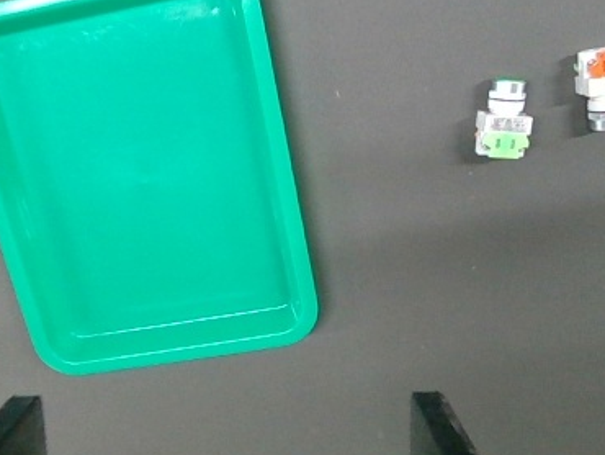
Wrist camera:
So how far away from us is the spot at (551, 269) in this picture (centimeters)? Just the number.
57.5

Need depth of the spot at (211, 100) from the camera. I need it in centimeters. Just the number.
52.6

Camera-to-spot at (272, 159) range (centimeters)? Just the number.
51.3

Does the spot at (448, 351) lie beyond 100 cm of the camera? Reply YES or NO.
NO

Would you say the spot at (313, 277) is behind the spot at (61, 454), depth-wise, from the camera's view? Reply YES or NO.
NO

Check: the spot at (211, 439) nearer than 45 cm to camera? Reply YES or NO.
NO

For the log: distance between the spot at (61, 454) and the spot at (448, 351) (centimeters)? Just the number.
40.4

